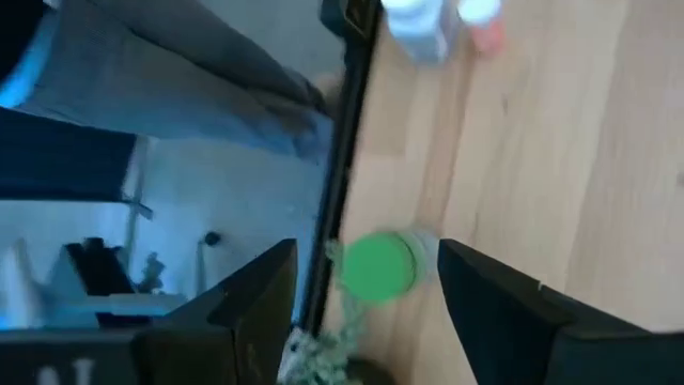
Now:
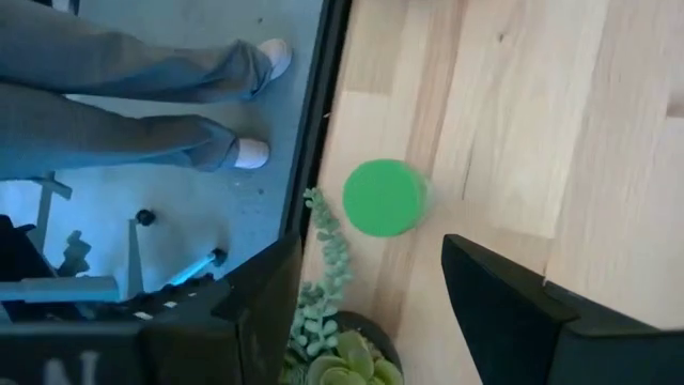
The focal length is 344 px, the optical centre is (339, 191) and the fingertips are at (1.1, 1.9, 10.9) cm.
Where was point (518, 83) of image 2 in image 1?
[523, 149]
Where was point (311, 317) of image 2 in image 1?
[324, 364]
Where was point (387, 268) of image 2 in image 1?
[400, 320]
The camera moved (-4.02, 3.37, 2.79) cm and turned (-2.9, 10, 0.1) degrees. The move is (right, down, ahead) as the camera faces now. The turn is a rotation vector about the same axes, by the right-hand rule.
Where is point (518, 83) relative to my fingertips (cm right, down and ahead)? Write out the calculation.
In image 1: (523, 149)
Lens distortion: small
Corrected for the turn = (523, 149) rotated by (2.9, -10, -0.1) degrees = (453, 135)
Shift in x = 453 - 518 = -65 px
Pixels from centre = 453 - 339 = 114 px
Depth = (focal length × move right - pixels from centre × move ahead) / shift = (344 × (-4.02) - 114 × 2.79) / (-65) = (-1382.88 - 318.06) / (-65) = -1700.94 / (-65) = 26.2 cm
Right of the camera ≈ 13.8 cm
Down from the camera ≈ -8.2 cm
From the fingertips = (right, down, depth) - fingertips = (13.8, -8.2, 26.2) - (1.1, 1.9, 10.9) = (12.7, -10.1, 15.3) cm
Between the fingers? no
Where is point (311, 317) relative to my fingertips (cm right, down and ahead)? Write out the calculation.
In image 1: (324, 364)
Lens distortion: small
Corrected for the turn = (324, 364) rotated by (2.9, -10, -0.1) degrees = (264, 346)
Shift in x = 264 - 311 = -47 px
Pixels from centre = 264 - 339 = -75 px
Depth = (focal length × move right - pixels from centre × move ahead) / shift = (344 × (-4.02) - (-75) × 2.79) / (-47) = (-1382.88 - (-209.25)) / (-47) = -1173.63 / (-47) = 25.0 cm
Right of the camera = (x - centre x) × depth / focal length = (311 - 339) × 25.0 / 344 = -2.0 cm
Down from the camera = (y - centre y) × depth / focal length = (317 - 191) × 25.0 / 344 = 9.2 cm
From the fingertips = (right, down, depth) - fingertips = (-2.0, 9.2, 25.0) - (1.1, 1.9, 10.9) = (-3.1, 7.3, 14.1) cm
Between the fingers? no
